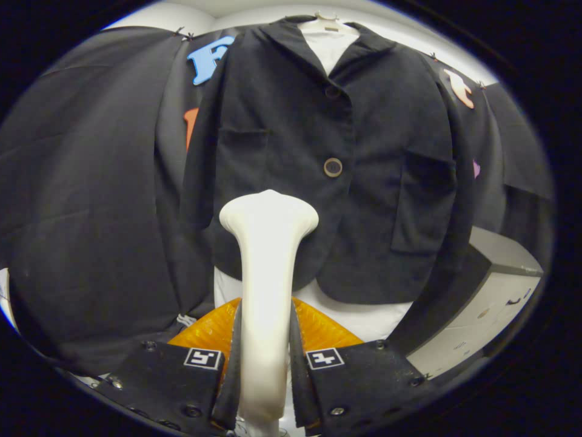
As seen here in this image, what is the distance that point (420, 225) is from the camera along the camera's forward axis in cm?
23.4

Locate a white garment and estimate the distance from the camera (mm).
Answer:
(361, 315), 271 mm

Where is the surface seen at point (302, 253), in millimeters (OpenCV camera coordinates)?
(16, 53, 263)

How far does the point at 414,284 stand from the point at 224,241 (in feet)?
1.010

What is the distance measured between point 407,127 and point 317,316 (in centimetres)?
29.1

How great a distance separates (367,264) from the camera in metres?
0.255

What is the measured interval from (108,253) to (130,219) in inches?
8.50

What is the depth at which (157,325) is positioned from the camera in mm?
875

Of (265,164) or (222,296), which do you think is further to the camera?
(222,296)

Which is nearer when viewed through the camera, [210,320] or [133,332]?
[210,320]

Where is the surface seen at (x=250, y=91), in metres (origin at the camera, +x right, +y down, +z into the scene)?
(-0.055, -0.227, 0.244)

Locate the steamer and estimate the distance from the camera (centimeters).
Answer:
(267,273), 12.3 centimeters

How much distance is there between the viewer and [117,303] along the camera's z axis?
24.97 inches

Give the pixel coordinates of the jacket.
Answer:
[336,164]

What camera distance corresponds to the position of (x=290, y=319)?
11.0 centimetres

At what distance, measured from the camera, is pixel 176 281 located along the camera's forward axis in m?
1.023

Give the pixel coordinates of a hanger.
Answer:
(327, 24)

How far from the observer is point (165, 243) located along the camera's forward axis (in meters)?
0.910

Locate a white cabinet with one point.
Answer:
(488, 303)

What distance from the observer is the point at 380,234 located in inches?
9.80

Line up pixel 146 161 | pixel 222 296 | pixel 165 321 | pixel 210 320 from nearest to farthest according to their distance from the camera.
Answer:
pixel 210 320 < pixel 222 296 < pixel 146 161 < pixel 165 321

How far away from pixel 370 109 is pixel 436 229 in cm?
21.4
